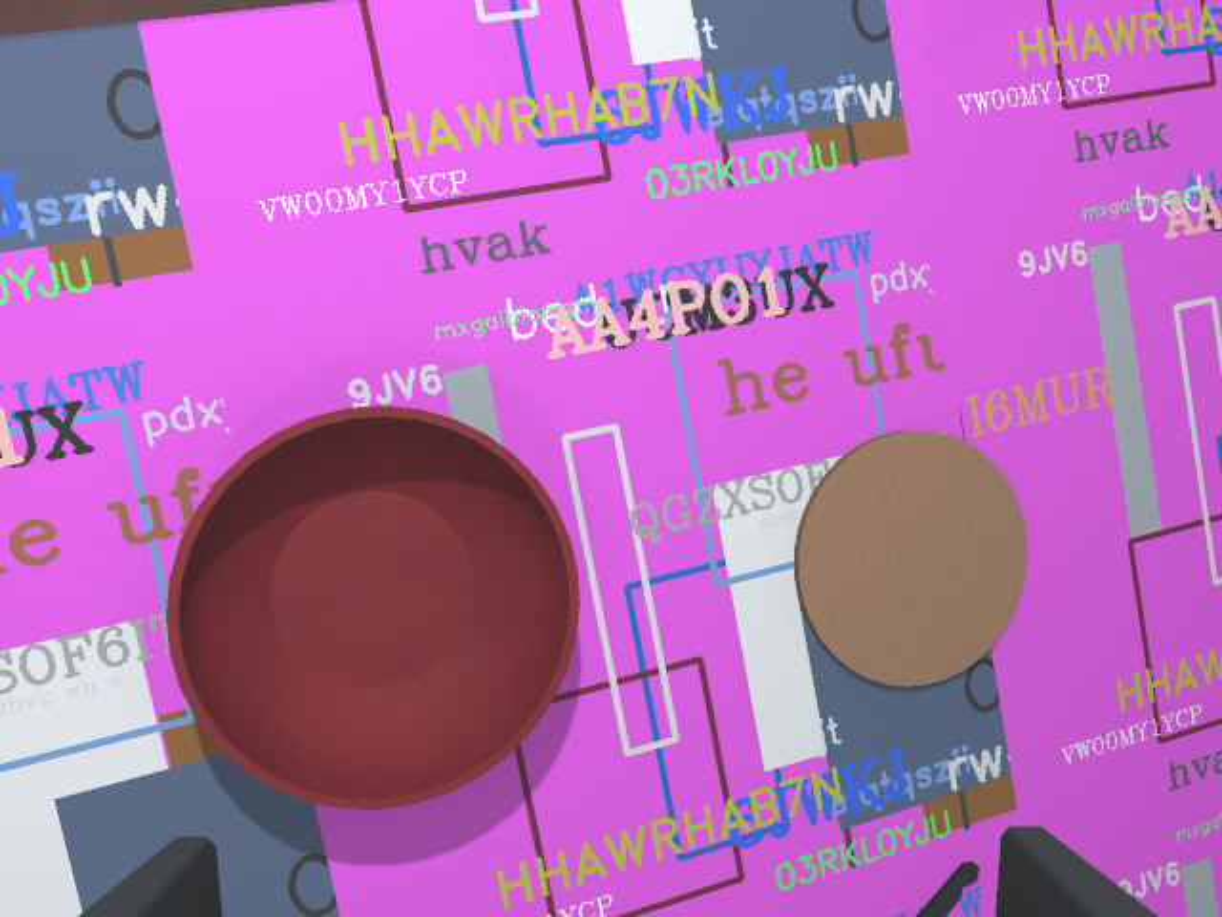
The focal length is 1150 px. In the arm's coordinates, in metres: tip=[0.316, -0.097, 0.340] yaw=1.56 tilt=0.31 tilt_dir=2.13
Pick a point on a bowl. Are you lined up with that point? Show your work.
Bowl: at (373, 608)
Spot straight below the gripper: (390, 554)
Offset right in the picture ≈ -0.006 m
Offset up in the picture ≈ -0.016 m
Picture right, in the arm's axes = (cos(yaw), sin(yaw)) = (cos(1.56), sin(1.56)) = (0.011, 1.000)
Picture up, in the arm's axes = (-sin(yaw), cos(yaw)) = (-1.000, 0.011)
Move = offset right × picture right + offset up × picture up = -0.006 × (0.011, 1.000) + (-0.016) × (-1.000, 0.011) = (0.016, -0.006) m
New position = tip + move = (0.316, -0.097) + (0.016, -0.006) = (0.332, -0.103) m
Distance to move = √(0.016² + (-0.006)²) = 0.017 m
Lined up (within 0.02 m)? 0.017 < 0.02, so yes
